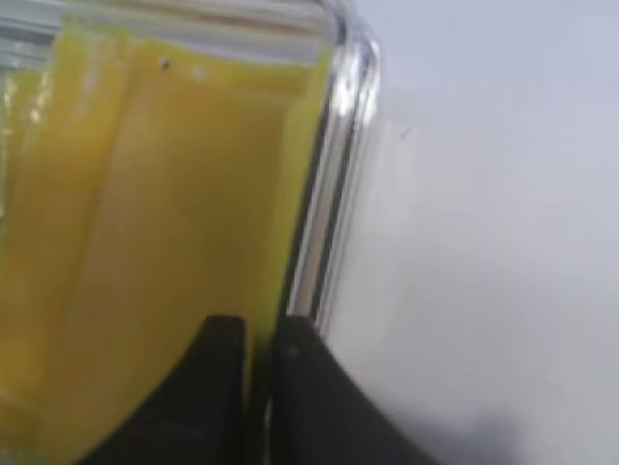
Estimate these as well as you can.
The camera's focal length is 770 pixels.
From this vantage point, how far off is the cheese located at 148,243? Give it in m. 0.159 m or so.
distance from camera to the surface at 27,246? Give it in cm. 16.8 cm, roughly.
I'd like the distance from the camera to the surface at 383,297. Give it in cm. That's 18.8 cm.
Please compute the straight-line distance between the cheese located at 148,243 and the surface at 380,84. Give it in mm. Looks like 69 mm.
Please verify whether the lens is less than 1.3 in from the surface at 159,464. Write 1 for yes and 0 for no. 0
